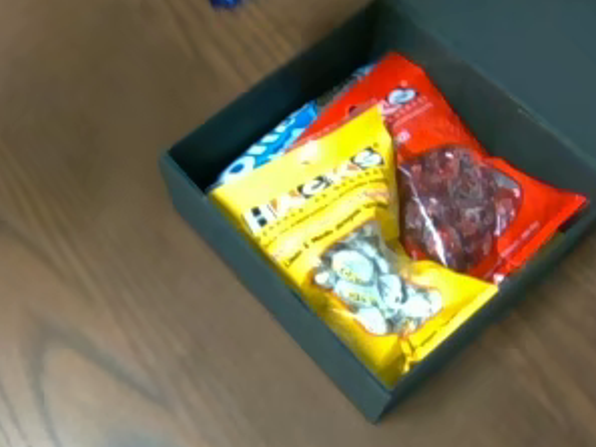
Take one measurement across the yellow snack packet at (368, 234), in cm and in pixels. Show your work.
True size: about 14.0 cm
Opposite edges: (292, 150), (453, 329)
Size in the image = sqrt((453 - 292)^2 + (329 - 150)^2) = 241 px
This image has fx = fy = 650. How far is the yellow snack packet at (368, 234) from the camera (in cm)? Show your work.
Distance from the camera = focal length * true size / size in the image = 650 * 14.0 / 241 = 37.8 cm
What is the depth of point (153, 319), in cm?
44.1
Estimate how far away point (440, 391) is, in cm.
41.0
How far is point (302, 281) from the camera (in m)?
0.37
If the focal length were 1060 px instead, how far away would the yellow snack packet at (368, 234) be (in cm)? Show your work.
Distance from the camera = focal length * true size / size in the image = 1060 * 14.0 / 241 = 61.6 cm
